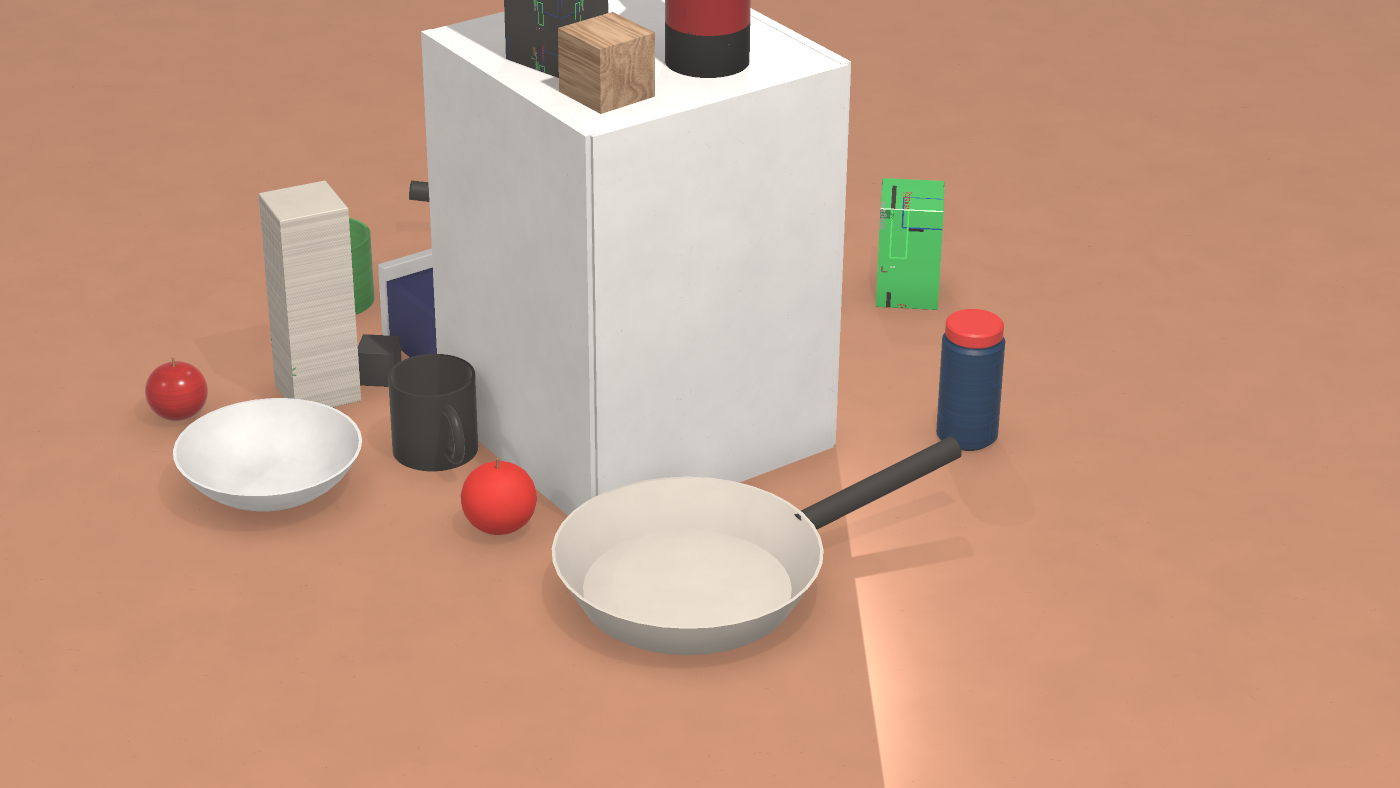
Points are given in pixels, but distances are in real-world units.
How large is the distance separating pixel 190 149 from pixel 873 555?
45.26 inches

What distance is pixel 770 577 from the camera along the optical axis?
2.322 meters

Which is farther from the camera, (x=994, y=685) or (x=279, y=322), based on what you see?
(x=279, y=322)

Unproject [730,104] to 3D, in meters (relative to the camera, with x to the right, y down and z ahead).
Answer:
(0.027, -0.252, 2.256)

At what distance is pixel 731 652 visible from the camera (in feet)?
7.317

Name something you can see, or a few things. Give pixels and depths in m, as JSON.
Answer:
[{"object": "jar", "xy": [971, 378], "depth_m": 2.470}, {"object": "block", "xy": [377, 358], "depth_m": 2.599}]

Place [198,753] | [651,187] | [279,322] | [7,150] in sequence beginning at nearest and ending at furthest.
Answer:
[198,753] → [651,187] → [279,322] → [7,150]

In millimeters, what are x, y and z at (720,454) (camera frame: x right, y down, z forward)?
(19, 57, 2434)

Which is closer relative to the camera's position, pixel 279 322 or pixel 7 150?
pixel 279 322

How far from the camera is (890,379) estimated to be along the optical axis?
2.637m

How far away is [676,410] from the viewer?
7.795 ft

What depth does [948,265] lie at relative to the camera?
2853mm

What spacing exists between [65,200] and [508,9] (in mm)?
889

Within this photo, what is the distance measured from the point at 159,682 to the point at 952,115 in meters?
1.399

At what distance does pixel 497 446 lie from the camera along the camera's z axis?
2.496 m

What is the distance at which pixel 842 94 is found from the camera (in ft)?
7.642

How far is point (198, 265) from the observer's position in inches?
111.78

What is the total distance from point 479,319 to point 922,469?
44.1cm
